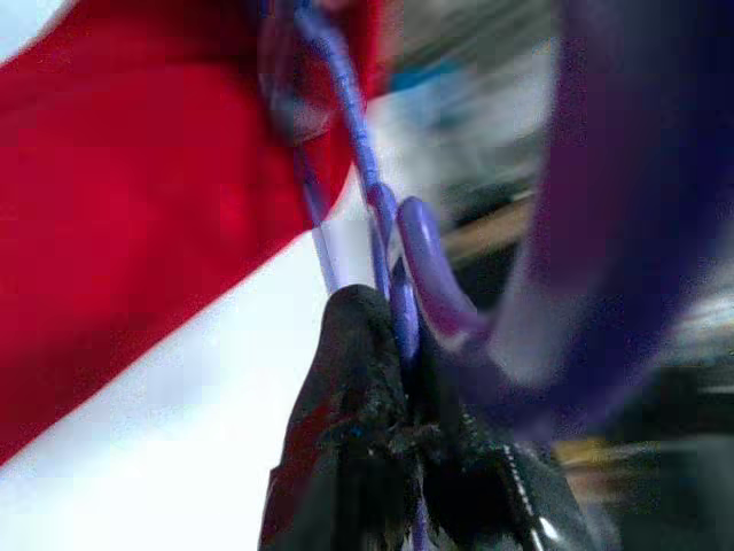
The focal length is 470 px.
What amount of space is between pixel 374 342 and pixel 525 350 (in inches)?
0.87

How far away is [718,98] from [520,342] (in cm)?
3.6

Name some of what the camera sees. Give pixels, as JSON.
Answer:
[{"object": "red cloth", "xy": [148, 195]}, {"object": "thin purple hanger", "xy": [390, 247]}]

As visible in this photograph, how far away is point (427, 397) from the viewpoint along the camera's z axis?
0.069m

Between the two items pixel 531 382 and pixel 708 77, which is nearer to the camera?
pixel 708 77

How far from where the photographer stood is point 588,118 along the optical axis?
5.1cm

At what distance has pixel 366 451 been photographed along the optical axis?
57 millimetres

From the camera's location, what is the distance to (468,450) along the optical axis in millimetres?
60

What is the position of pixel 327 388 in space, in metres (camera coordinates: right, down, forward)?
(-0.005, 0.016, 0.065)

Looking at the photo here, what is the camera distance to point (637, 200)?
0.049 metres

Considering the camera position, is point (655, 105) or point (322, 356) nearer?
point (655, 105)

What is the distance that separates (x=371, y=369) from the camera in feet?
0.218

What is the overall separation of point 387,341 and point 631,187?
40mm

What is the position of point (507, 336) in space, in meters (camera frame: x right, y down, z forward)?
(0.021, 0.009, 0.067)

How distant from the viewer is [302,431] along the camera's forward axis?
0.062m

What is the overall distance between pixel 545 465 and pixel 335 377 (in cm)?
3.1

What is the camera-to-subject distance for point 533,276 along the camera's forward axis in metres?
0.062
